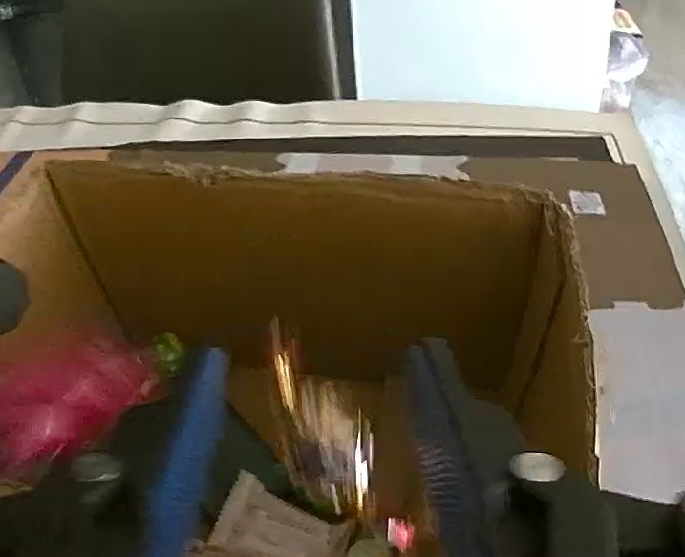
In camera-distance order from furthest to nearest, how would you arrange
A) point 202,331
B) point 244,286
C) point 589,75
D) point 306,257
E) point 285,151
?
point 589,75 → point 285,151 → point 202,331 → point 244,286 → point 306,257

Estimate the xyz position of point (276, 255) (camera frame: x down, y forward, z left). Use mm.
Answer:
(-10, 261, 29)

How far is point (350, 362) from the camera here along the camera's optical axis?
0.315m

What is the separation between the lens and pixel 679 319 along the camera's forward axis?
348 millimetres

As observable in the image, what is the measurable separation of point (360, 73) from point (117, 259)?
1159 mm

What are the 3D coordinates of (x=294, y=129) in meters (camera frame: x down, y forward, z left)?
(-0.137, 0.532, 0.044)

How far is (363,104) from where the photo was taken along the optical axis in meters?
0.556

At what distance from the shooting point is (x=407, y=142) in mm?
505

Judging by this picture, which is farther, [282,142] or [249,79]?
[249,79]

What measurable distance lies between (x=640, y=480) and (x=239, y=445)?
0.706ft

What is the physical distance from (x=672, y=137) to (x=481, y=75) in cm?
88.7

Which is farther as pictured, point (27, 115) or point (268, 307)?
point (27, 115)

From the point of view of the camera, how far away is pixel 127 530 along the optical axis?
6.9 cm

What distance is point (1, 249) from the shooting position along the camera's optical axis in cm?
22.6

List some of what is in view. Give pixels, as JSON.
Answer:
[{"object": "pink bag", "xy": [58, 398]}, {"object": "blurred shiny packet", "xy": [321, 427]}]

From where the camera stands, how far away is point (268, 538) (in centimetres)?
25.3

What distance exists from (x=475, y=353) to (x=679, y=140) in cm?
182.1

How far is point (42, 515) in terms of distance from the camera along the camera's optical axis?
66 millimetres
